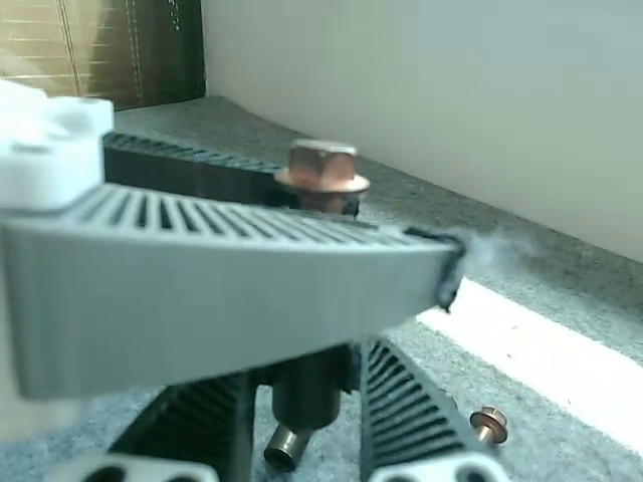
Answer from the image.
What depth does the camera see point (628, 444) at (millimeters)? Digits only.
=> 252
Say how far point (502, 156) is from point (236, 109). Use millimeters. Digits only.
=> 412
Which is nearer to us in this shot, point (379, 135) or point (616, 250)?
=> point (616, 250)
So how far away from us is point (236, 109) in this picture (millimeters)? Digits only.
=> 697
